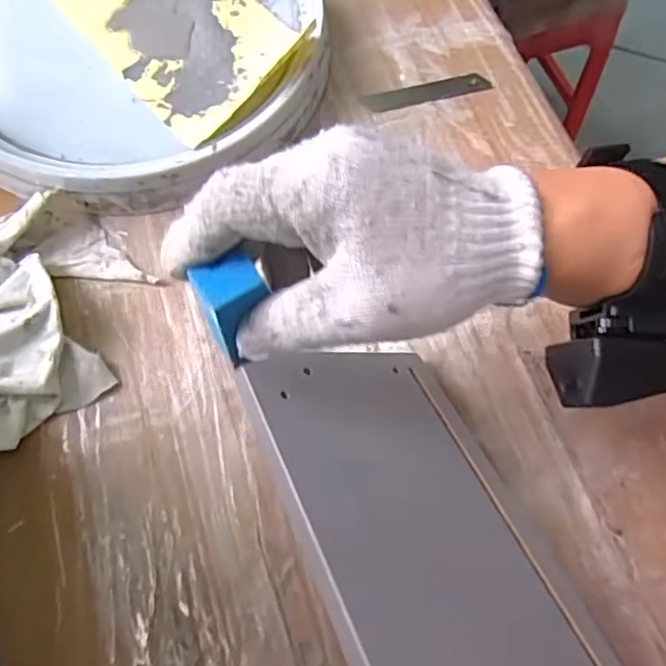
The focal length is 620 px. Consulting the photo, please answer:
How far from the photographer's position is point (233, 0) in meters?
0.489

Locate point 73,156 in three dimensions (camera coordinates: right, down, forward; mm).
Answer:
(-180, -123, 426)

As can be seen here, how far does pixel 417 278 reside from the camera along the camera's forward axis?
0.224 m

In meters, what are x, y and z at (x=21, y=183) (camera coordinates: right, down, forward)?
(-0.216, -0.104, 0.425)

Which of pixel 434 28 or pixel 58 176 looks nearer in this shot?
pixel 58 176

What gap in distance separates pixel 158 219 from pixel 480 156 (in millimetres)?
241

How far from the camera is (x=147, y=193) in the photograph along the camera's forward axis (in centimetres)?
42.1

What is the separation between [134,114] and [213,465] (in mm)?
258

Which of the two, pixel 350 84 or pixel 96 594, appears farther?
pixel 350 84

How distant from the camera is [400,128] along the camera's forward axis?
0.474 m

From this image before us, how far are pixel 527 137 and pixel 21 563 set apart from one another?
1.456 ft

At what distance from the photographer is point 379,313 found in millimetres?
227

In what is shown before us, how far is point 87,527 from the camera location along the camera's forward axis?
35.9 cm

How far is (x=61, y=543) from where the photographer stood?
0.356m

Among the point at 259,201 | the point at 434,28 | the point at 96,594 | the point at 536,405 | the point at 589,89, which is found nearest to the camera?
the point at 259,201

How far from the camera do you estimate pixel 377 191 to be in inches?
8.59

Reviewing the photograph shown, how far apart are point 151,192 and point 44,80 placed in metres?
0.141

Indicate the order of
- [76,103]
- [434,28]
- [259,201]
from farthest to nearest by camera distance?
[434,28] > [76,103] > [259,201]

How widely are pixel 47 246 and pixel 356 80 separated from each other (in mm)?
265

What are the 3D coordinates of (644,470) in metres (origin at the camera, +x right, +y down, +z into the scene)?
(0.186, 0.082, 0.376)

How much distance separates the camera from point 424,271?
0.732 feet

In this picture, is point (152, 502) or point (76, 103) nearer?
point (152, 502)

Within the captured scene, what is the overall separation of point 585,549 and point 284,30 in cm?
41.5
